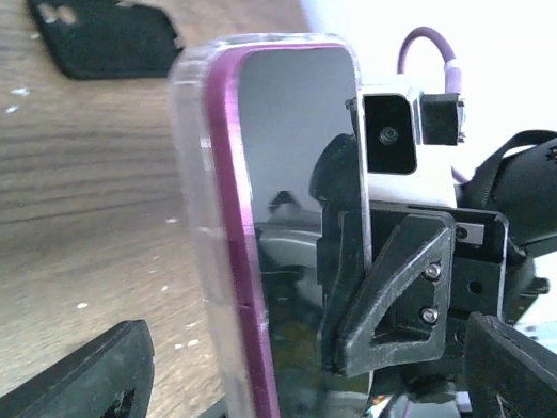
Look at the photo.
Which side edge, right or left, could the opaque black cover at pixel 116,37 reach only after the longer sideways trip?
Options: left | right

right

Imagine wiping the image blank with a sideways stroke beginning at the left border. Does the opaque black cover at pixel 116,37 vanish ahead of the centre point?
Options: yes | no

yes

